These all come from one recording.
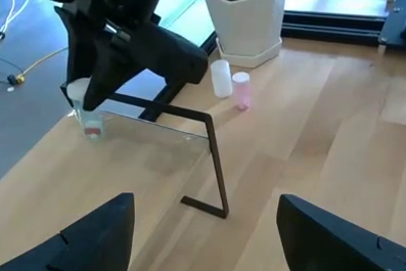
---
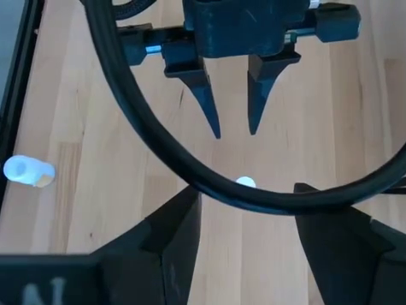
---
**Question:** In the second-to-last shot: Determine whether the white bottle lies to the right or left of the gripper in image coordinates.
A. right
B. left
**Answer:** B

